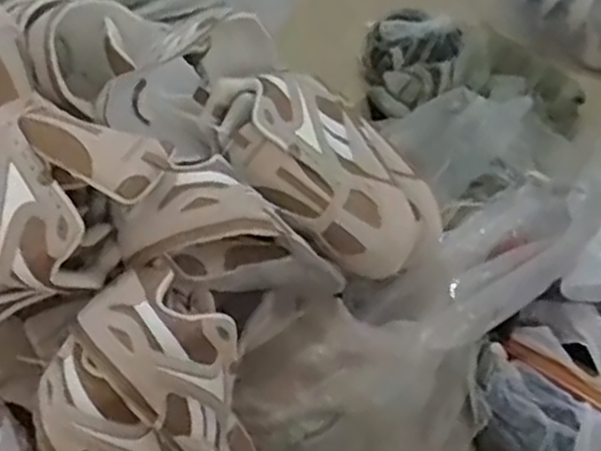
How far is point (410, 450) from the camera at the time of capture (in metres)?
0.722

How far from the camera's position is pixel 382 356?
0.702 metres

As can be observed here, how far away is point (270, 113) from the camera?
72.2 cm

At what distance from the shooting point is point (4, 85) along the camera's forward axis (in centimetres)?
58.8

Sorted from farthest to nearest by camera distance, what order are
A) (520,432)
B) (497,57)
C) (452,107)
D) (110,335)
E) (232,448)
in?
(497,57)
(452,107)
(520,432)
(232,448)
(110,335)

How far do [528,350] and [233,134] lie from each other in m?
0.419

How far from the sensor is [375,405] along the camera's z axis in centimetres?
70.8

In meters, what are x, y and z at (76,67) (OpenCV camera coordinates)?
(-0.259, -0.182, 0.812)

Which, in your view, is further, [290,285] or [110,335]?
[290,285]

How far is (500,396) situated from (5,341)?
0.523 meters

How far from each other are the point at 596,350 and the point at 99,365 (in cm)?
52.8

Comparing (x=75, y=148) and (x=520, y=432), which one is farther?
(x=520, y=432)

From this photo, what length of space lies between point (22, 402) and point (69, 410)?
109mm

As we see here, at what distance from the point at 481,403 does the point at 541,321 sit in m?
0.139

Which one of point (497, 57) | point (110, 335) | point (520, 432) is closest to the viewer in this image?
point (110, 335)

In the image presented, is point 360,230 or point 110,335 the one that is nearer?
point 110,335

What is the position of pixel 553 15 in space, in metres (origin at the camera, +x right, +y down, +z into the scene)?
(0.506, -0.419, 1.413)

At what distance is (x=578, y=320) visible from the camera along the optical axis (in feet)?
2.641

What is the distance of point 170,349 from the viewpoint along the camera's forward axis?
57.5 cm

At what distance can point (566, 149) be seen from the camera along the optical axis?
0.984 meters

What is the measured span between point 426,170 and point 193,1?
671 mm

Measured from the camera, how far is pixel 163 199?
24.23 inches

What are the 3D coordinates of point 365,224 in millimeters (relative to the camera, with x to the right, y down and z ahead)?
(67, -1, 722)
